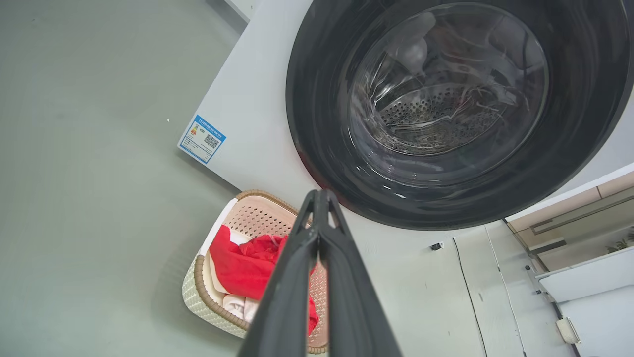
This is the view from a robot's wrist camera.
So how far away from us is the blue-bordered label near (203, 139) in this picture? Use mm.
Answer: Close to 490 millimetres.
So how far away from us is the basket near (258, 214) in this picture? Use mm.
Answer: Close to 469 millimetres.
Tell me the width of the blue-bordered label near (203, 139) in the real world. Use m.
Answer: Approximately 0.068 metres.
